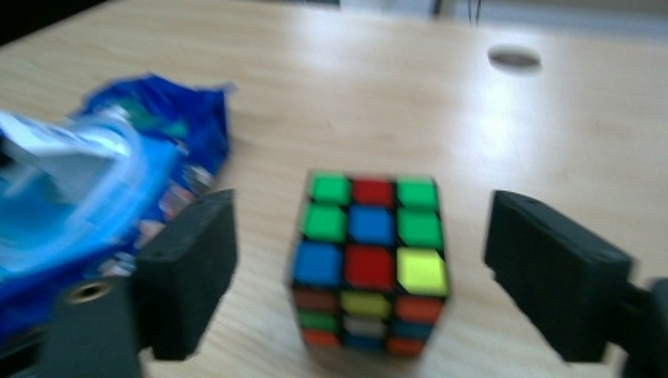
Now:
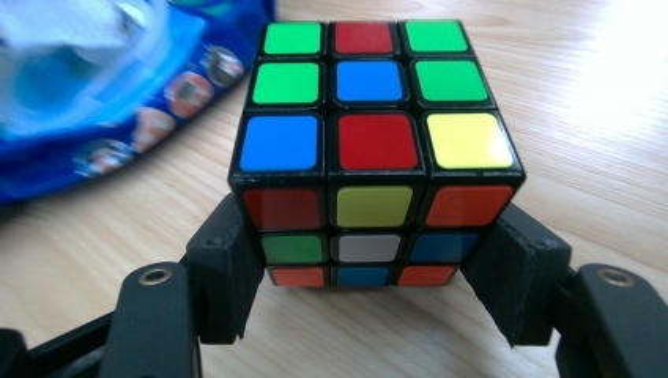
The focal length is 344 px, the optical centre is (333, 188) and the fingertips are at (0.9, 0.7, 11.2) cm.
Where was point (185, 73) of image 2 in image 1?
[171, 188]
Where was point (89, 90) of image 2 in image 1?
[78, 215]
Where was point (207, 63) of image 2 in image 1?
[186, 178]
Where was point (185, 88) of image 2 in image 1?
[175, 200]
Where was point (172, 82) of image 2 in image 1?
[164, 197]
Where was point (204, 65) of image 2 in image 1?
[185, 179]
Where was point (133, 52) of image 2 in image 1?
[117, 177]
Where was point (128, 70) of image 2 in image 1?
[115, 192]
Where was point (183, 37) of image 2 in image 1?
[158, 159]
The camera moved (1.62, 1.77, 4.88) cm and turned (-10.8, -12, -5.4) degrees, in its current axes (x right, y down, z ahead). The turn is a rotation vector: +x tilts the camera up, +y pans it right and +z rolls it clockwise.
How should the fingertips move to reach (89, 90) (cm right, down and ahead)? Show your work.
Same point in image 1: (78, 215)
Lens distortion: small
Corrected for the turn = (78, 215) rotated by (10.8, 12, 5.4) degrees = (176, 132)
Disparity in x = 176 - 89 = 87 px
Pixels from centre = 176 - 333 = -157 px
Depth = (focal length * move right - pixels from centre * move ahead) / disparity = (344 * 1.62 - (-157) * 4.88) / 87 = (557.28 - (-766.16)) / 87 = 1323.44 / 87 = 15.2 cm
Right of the camera = (x - centre x) * depth / focal length = (89 - 333) * 15.2 / 344 = -10.8 cm
Down from the camera = (y - centre y) * depth / focal length = (90 - 188) * 15.2 / 344 = -4.3 cm
Offset = (right, down, depth) - fingertips = (-10.8, -4.3, 15.2) - (0.9, 0.7, 11.2) = (-11.7, -5.0, 4.0) cm
Between the fingers? no
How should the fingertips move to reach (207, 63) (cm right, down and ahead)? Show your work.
Same point in image 1: (186, 178)
Lens distortion: small
Corrected for the turn = (186, 178) rotated by (10.8, 12, 5.4) degrees = (267, 104)
Disparity in x = 267 - 207 = 60 px
Pixels from centre = 267 - 333 = -66 px
Depth = (focal length * move right - pixels from centre * move ahead) / disparity = (344 * 1.62 - (-66) * 4.88) / 60 = (557.28 - (-322.08)) / 60 = 879.36 / 60 = 14.7 cm
Right of the camera = (x - centre x) * depth / focal length = (207 - 333) * 14.7 / 344 = -5.4 cm
Down from the camera = (y - centre y) * depth / focal length = (63 - 188) * 14.7 / 344 = -5.3 cm
Offset = (right, down, depth) - fingertips = (-5.4, -5.3, 14.7) - (0.9, 0.7, 11.2) = (-6.3, -6.0, 3.5) cm
Between the fingers? no
